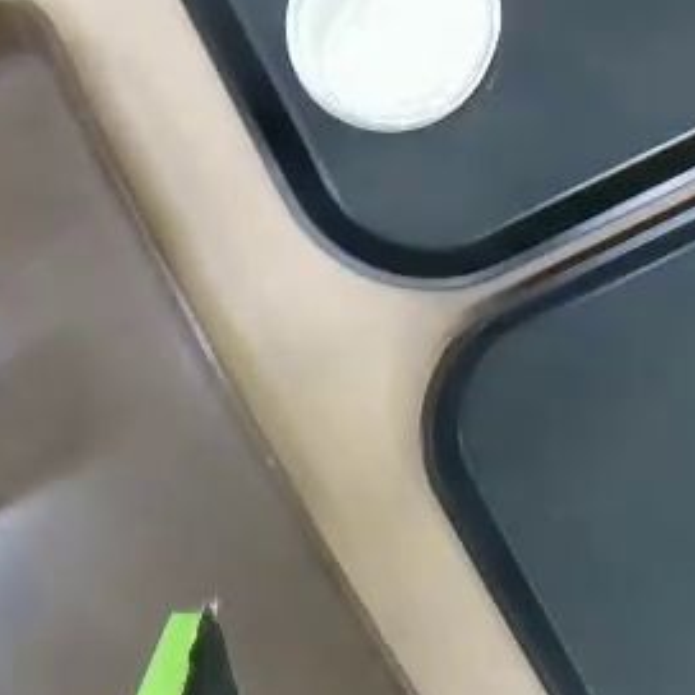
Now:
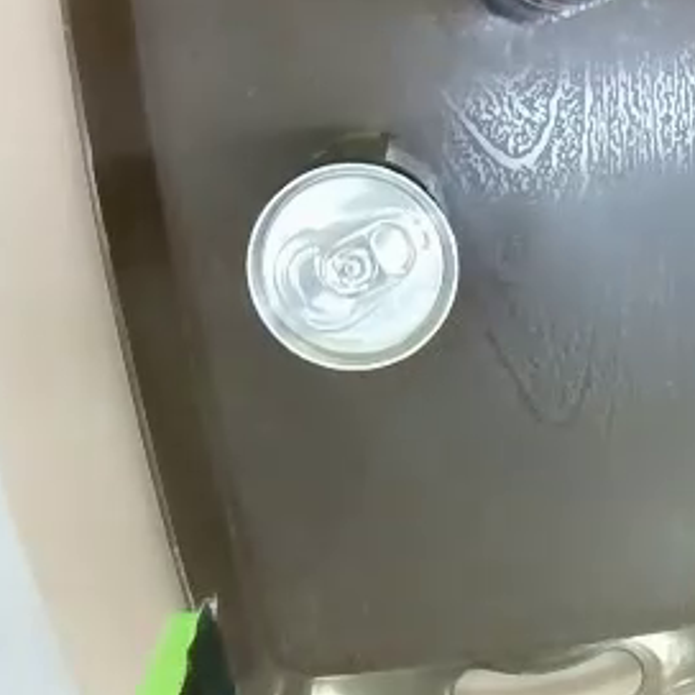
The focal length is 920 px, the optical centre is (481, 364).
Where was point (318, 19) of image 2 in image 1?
out of view
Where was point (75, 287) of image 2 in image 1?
out of view
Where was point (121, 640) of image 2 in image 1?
out of view
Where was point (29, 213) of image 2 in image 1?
out of view
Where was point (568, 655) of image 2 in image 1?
out of view
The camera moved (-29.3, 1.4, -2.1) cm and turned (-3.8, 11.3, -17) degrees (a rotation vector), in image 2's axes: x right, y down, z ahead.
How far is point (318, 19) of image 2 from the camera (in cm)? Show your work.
In image 1: out of view, so can't triangulate
Depth by eye ~ 30.8 cm
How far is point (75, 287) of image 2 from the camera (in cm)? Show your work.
In image 1: out of view, so can't triangulate
Depth by eye ~ 33.2 cm
